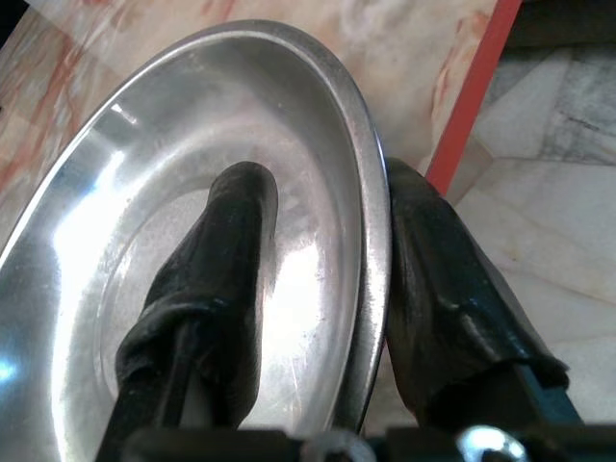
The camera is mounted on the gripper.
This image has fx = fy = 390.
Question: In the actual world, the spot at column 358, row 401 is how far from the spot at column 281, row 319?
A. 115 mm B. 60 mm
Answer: B. 60 mm

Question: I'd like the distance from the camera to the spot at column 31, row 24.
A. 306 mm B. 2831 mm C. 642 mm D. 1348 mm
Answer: C. 642 mm

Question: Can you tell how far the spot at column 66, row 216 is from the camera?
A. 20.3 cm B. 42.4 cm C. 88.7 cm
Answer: A. 20.3 cm

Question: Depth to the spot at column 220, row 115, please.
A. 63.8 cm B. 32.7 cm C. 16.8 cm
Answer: C. 16.8 cm

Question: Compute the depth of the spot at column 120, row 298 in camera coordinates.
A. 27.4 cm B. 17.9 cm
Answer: B. 17.9 cm

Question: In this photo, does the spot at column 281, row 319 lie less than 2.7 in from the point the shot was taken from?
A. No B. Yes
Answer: A. No

